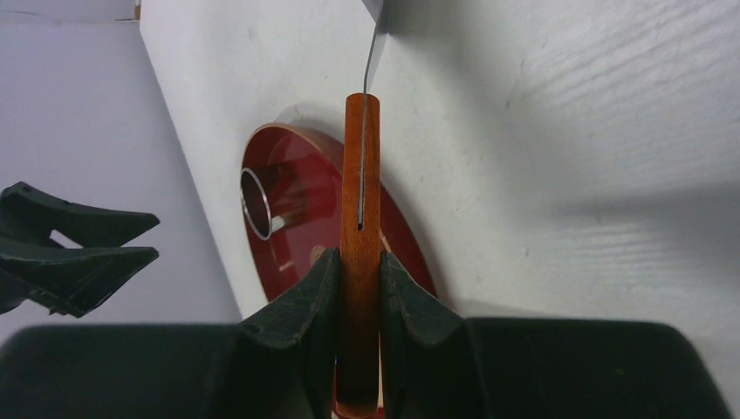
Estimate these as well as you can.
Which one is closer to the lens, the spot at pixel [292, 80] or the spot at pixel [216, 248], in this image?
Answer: The spot at pixel [292, 80]
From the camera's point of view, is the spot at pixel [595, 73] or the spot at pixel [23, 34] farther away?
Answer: The spot at pixel [23, 34]
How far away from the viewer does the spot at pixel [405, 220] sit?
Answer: 9.6 in
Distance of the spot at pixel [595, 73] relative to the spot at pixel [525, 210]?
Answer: 2.5 in
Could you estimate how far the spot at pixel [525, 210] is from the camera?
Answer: 6.8 in
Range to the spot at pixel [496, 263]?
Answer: 7.7 in
